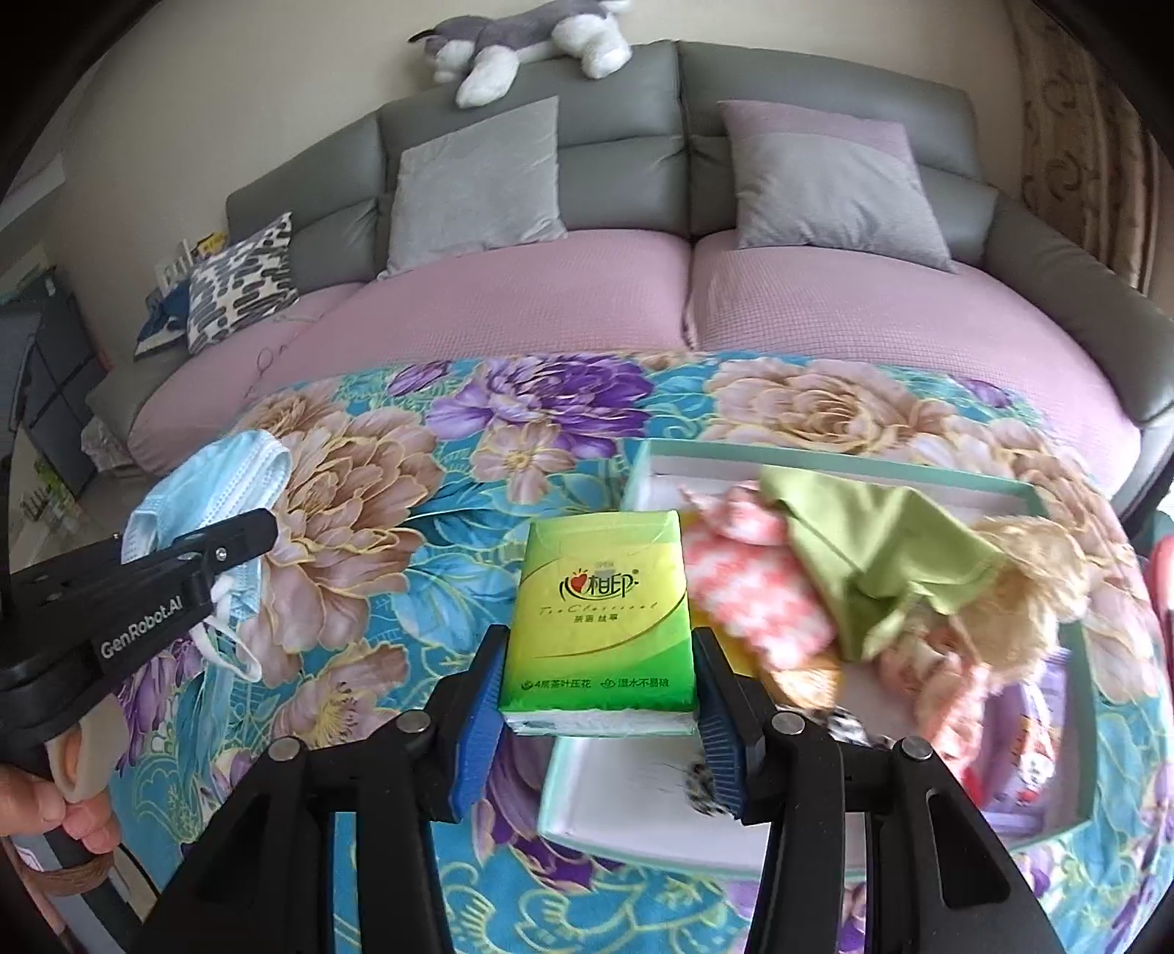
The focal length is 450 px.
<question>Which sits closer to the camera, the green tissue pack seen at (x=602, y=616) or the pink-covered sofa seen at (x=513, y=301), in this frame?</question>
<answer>the green tissue pack</answer>
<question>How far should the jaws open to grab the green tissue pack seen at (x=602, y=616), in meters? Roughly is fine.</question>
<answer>about 0.04 meters</answer>
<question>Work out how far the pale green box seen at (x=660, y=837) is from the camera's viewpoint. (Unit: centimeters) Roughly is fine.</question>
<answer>about 16 centimeters</answer>
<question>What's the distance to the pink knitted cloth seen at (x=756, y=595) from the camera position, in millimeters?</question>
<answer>about 186 millimeters</answer>
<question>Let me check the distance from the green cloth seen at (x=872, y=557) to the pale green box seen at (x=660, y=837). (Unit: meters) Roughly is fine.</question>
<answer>about 0.16 meters</answer>
